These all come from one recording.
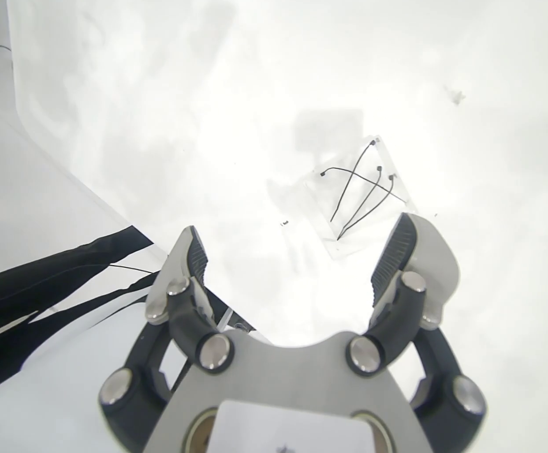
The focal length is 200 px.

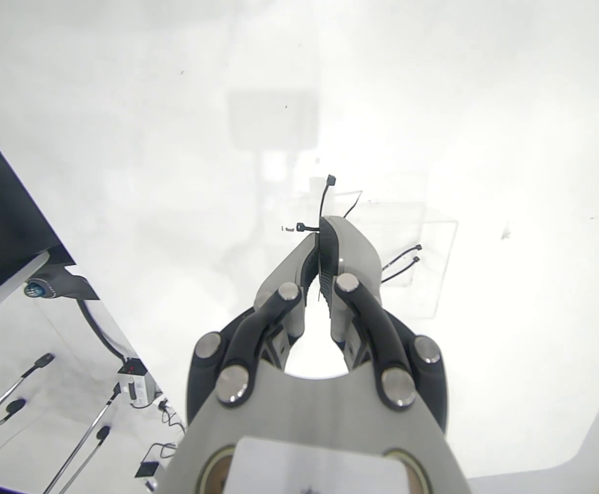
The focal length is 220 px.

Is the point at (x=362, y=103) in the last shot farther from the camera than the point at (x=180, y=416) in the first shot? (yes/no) yes
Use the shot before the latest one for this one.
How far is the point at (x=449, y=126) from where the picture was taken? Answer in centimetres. 15.4
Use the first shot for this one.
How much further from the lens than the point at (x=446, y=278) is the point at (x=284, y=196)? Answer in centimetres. 17.0
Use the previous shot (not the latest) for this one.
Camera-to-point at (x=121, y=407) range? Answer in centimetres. 6.5
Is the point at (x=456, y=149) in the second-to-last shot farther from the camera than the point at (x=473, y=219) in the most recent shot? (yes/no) no
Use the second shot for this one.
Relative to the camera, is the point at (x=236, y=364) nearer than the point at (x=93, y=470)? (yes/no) yes
